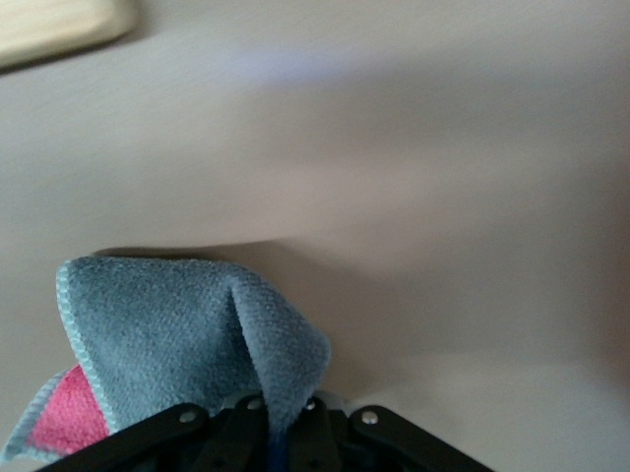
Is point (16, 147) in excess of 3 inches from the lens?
Yes.
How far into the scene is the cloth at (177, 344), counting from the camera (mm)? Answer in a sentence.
The cloth at (177, 344) sits 134 millimetres from the camera.
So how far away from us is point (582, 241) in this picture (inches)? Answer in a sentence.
The z-distance from the camera to point (582, 241) is 6 inches.
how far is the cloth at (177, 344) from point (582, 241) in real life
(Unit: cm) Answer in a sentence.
A straight line from point (582, 241) to the cloth at (177, 344) would be 16 centimetres long.
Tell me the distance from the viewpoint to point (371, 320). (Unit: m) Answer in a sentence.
The depth of point (371, 320) is 0.17 metres.
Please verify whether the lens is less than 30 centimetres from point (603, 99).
Yes.
